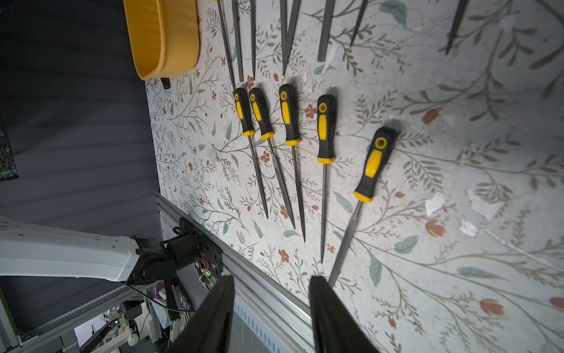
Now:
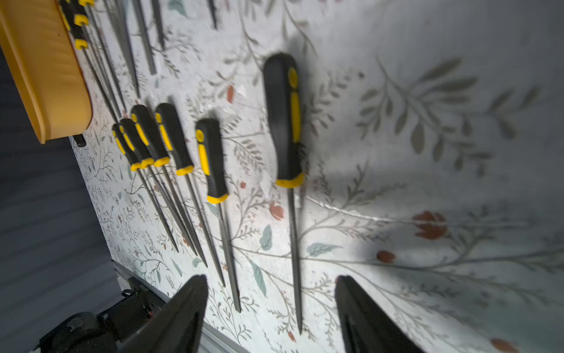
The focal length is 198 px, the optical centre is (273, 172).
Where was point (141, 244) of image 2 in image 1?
[212, 196]
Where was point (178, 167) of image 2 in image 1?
[321, 155]
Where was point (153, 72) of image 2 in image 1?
[321, 60]
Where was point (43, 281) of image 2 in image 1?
[103, 198]
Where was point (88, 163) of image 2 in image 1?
[165, 105]
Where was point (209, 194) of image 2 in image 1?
[357, 191]
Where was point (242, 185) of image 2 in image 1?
[398, 195]
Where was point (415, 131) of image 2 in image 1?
out of view
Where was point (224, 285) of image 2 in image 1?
[320, 261]
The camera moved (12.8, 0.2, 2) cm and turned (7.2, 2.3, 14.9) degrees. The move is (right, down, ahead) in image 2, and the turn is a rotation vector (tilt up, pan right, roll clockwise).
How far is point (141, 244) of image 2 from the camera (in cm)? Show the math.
Match in image 1: (212, 196)
Lens distortion: small
Without the rotation = (212, 196) rotated by (-7.2, -2.3, -14.9) degrees = (213, 239)
Shift in x = 213 - 141 = 72 px
Pixels from centre = 213 - 273 = -60 px
Depth = (focal length × move right - pixels from centre × move ahead) / shift = (198 × 12.8 - (-60) × 2) / 72 = (2534.4 - (-120)) / 72 = 2654.4 / 72 = 36.9 cm
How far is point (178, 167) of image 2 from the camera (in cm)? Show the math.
Match in image 1: (321, 155)
Lens distortion: small
Without the rotation = (321, 155) rotated by (-7.2, -2.3, -14.9) degrees = (310, 169)
Shift in x = 310 - 178 = 132 px
Pixels from centre = 310 - 273 = 37 px
Depth = (focal length × move right - pixels from centre × move ahead) / shift = (198 × 12.8 - 37 × 2) / 132 = (2534.4 - 74) / 132 = 2460.4 / 132 = 18.6 cm
